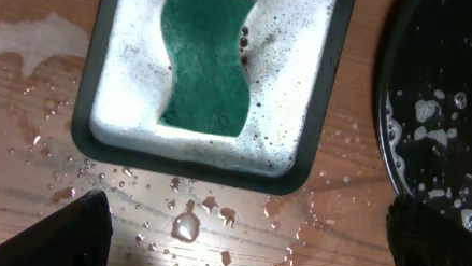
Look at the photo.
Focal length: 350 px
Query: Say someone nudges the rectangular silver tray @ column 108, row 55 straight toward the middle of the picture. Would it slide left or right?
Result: right
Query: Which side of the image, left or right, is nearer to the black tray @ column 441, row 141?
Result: right
